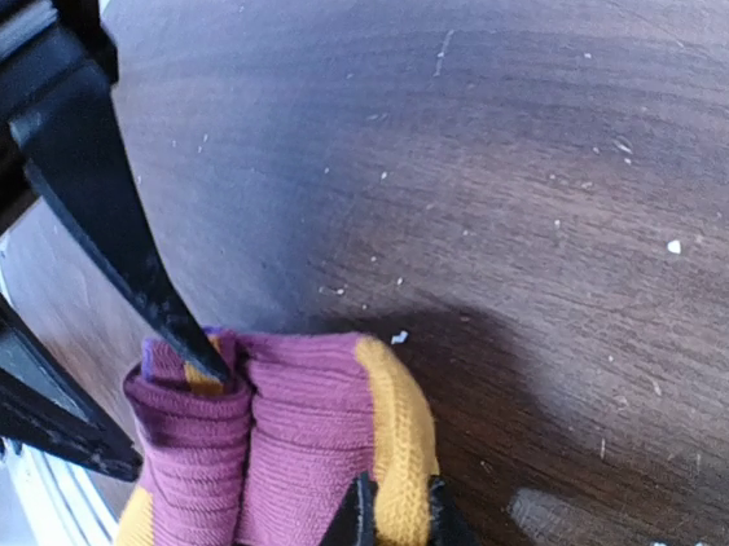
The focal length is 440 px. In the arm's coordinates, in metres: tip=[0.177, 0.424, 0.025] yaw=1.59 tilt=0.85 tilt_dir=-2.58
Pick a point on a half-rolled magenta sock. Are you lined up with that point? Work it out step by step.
Half-rolled magenta sock: pixel (178, 523)
Going straight down, the gripper lands at: (420, 483)
Error right in the picture ≈ -0.066 m
Error up in the picture ≈ -0.020 m
Picture right, in the arm's axes = (cos(yaw), sin(yaw)) = (cos(1.59), sin(1.59)) = (-0.019, 1.000)
Picture up, in the arm's axes = (-sin(yaw), cos(yaw)) = (-1.000, -0.019)
Move = error right * picture right + error up * picture up = -0.066 * (-0.019, 1.000) + (-0.020) * (-1.000, -0.019) = (0.021, -0.066) m
Target = tip + move = (0.177, 0.424) + (0.021, -0.066) = (0.198, 0.358) m
Distance to move = sqrt(0.021^2 + (-0.066)^2) = 0.069 m
Lined up (within 0.02 m)? 0.069 >= 0.02, so no
